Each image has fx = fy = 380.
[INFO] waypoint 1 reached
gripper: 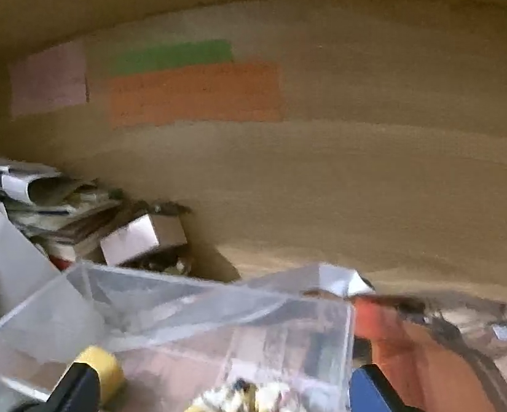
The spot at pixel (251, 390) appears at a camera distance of 266 millimetres.
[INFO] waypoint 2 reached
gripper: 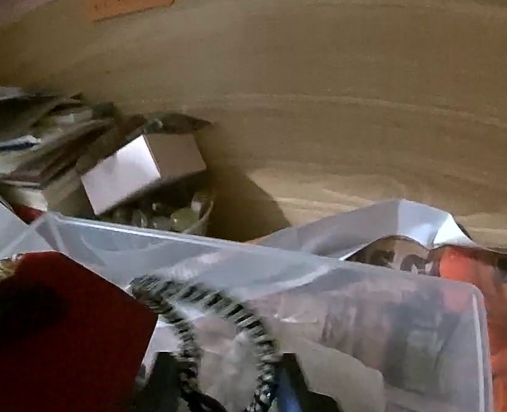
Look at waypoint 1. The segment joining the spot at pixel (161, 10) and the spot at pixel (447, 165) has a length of 333 millimetres.
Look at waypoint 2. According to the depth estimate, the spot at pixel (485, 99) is 220 millimetres from the camera.
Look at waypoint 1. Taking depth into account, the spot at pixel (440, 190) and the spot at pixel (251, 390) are 266 millimetres apart.
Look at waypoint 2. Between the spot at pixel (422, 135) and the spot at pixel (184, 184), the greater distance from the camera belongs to the spot at pixel (184, 184).
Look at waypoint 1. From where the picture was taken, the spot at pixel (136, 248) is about 388 millimetres away.
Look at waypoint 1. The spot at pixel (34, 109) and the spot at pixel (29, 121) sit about 19 millimetres from each other.
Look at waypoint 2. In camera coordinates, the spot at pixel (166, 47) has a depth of 284 millimetres.
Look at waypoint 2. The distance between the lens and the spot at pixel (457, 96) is 228 millimetres.
